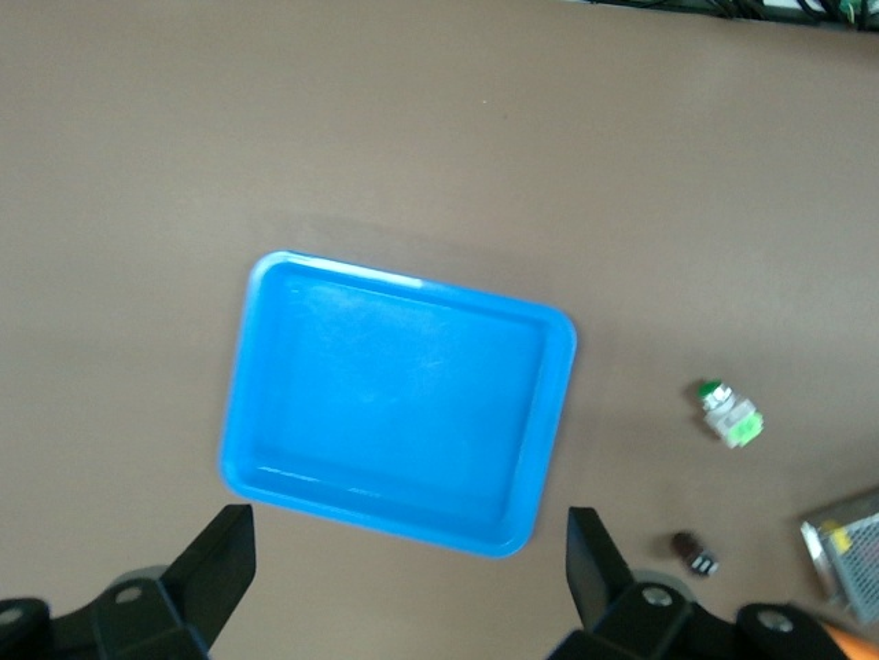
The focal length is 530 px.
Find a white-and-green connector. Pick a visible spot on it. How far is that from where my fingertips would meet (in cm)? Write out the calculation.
Where the fingertips would meet: pixel (410, 537), depth ≈ 16.4 cm
White-and-green connector: pixel (728, 414), depth ≈ 52.2 cm
Forward = object depth - fingertip depth = 52.2 - 16.4 = 35.8 cm
Right of the fingertips ≈ 29.1 cm
Down from the fingertips ≈ 1.5 cm
Distance = √(forward² + right² + down²) = √(35.8² + 29.1² + 1.5²) = 46.2 cm
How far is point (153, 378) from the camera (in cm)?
58.6
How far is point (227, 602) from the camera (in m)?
0.133
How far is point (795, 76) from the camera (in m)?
0.517
